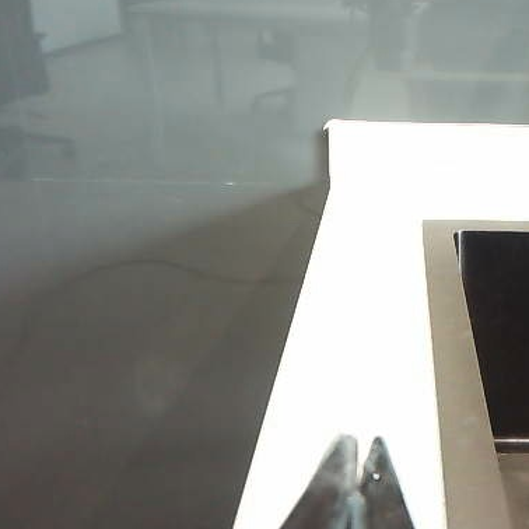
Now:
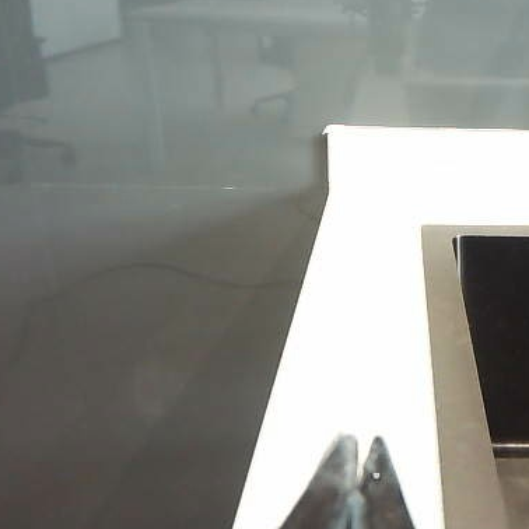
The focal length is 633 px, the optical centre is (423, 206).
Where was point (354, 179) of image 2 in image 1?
[355, 175]
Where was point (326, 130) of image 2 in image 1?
[327, 125]
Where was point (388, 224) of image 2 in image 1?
[389, 220]
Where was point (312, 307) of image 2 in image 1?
[314, 302]
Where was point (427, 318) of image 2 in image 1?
[428, 313]
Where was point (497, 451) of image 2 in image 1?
[498, 445]
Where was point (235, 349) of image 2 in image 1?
[236, 345]
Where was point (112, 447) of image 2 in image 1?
[113, 443]
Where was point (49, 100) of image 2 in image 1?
[50, 96]
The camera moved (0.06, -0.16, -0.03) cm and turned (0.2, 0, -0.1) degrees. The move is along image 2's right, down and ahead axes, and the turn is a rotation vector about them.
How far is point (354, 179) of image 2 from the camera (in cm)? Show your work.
In image 1: (355, 175)
Lens distortion: small
Corrected for the turn = (355, 175) rotated by (-0.2, 0, 0.1) degrees = (355, 177)
Disparity in y = 177 - 179 = -2 px, too small to triangulate
Depth ≈ 63.9 cm
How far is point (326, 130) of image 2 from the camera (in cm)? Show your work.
In image 1: (327, 125)
Lens distortion: small
Corrected for the turn = (327, 125) rotated by (-0.2, 0, 0.1) degrees = (327, 127)
Disparity in y = 127 - 130 = -3 px, too small to triangulate
Depth ≈ 62.5 cm
